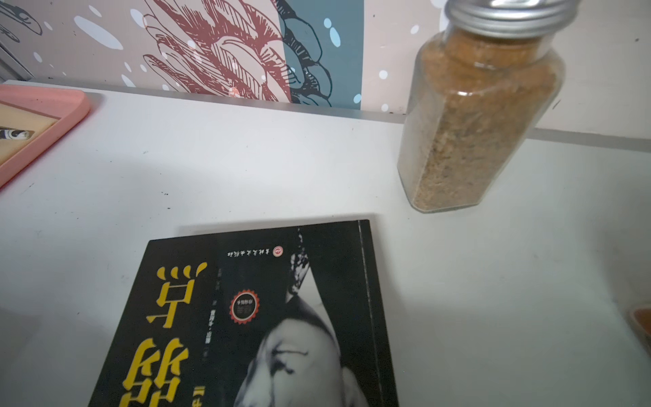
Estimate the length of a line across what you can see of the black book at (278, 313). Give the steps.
Physical span ≈ 15.4 cm
Edges: (123, 313), (383, 313)
Span in pixels = 383 - 123 = 260 px
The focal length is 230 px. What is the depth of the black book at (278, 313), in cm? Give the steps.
Depth = focal length × physical span / span in pixels = 230 × 15.4 / 260 = 13.6 cm
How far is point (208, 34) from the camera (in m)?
0.28
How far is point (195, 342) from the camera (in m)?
0.13
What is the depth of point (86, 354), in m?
0.14
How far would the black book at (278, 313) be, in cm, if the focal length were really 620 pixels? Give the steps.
Depth = focal length × physical span / span in pixels = 620 × 15.4 / 260 = 36.7 cm
